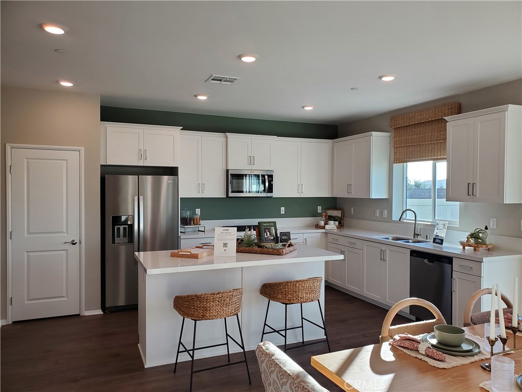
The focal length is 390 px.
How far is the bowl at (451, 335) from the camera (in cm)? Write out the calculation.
Edge pixels: (433, 333), (465, 337)
True span ≈ 16.6 cm
Span in the image = sqrt((465 - 433)^2 + (337 - 333)^2) = 32 px
Depth = focal length * true span / span in the image = 390 * 16.6 / 32 = 202.3 cm
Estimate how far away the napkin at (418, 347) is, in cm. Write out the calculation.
Edge pixels: (391, 339), (445, 358)
True span ≈ 29.0 cm
Span in the image = sqrt((445 - 391)^2 + (358 - 339)^2) = 57 px
Depth = focal length * true span / span in the image = 390 * 29.0 / 57 = 198.4 cm
